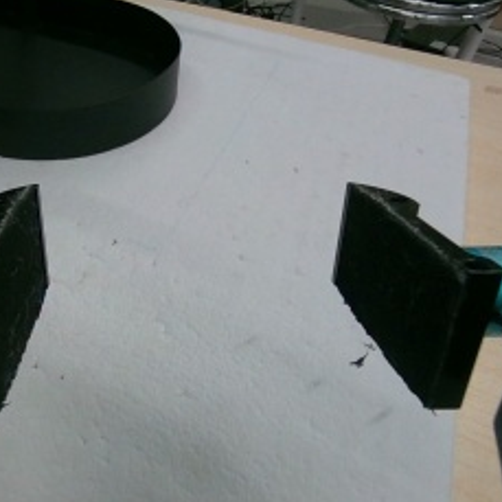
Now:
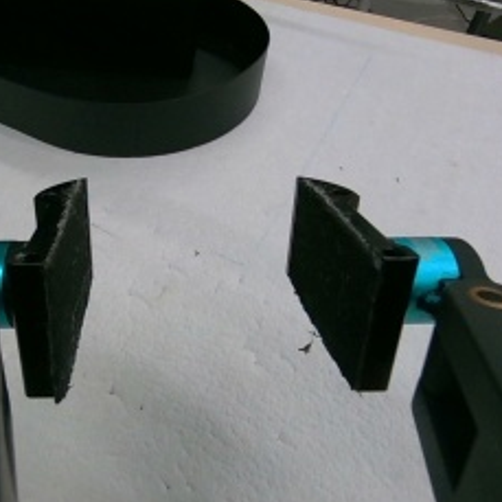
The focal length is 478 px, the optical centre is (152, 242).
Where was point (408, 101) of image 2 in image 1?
[309, 101]
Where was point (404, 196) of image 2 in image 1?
[301, 183]
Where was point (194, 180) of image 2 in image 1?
[114, 178]
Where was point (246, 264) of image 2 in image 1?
[159, 249]
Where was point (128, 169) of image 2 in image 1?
[53, 171]
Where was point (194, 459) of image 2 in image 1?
[108, 416]
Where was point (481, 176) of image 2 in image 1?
[367, 164]
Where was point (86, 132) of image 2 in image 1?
[12, 138]
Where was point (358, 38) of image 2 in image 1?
[268, 45]
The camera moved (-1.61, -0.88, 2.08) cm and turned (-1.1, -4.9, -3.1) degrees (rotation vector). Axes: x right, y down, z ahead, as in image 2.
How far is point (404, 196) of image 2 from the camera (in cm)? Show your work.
In image 1: (301, 183)
Lens distortion: small
Without the rotation = (301, 183) rotated by (1.1, 4.9, 3.1) degrees = (351, 181)
Parallax in x = 351 - 404 = -53 px
Pixels from centre = 351 - 152 = 199 px
Depth = (focal length * move right - pixels from centre * move ahead) / parallax = (478 * (-1.61) - 199 * 2.08) / (-53) = (-769.58 - 413.92) / (-53) = -1183.5 / (-53) = 22.3 cm
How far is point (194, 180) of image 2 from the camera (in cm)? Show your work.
In image 1: (114, 178)
Lens distortion: small
Without the rotation = (114, 178) rotated by (1.1, 4.9, 3.1) degrees = (159, 168)
Parallax in x = 159 - 194 = -35 px
Pixels from centre = 159 - 152 = 7 px
Depth = (focal length * move right - pixels from centre * move ahead) / parallax = (478 * (-1.61) - 7 * 2.08) / (-35) = (-769.58 - 14.56) / (-35) = -784.14 / (-35) = 22.4 cm
